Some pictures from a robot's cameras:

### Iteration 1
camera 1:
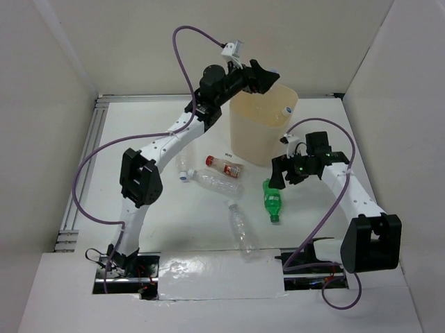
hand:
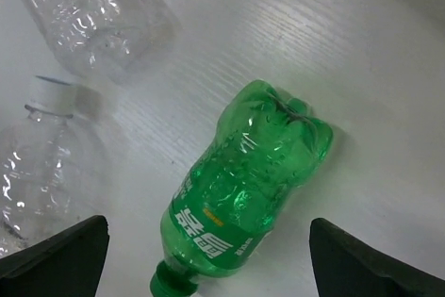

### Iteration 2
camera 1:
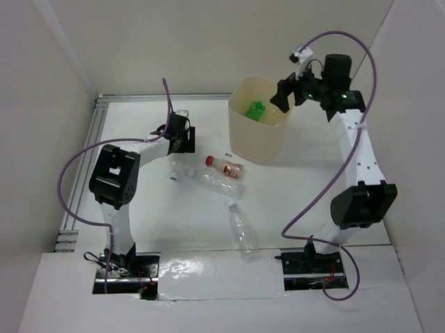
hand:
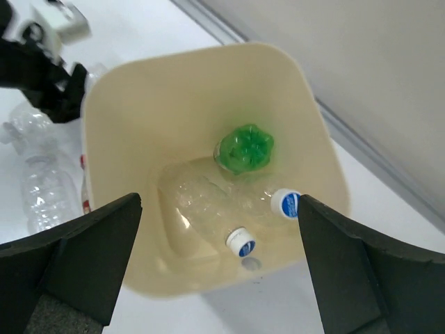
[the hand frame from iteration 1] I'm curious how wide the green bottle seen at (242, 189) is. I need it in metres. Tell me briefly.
About 0.058 m.

